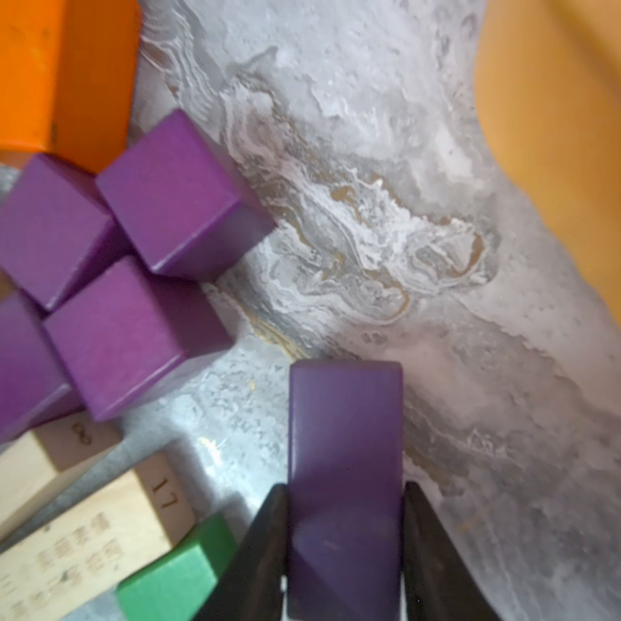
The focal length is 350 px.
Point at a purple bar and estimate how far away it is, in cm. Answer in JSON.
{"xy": [345, 419], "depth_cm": 8.8}
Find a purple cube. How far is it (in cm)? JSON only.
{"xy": [138, 333], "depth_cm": 8.8}
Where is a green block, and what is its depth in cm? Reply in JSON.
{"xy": [165, 591], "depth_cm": 10.0}
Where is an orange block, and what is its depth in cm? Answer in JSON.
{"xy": [48, 65], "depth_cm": 9.2}
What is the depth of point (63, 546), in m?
0.104
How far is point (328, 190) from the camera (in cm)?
11.3
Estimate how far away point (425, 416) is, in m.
0.108
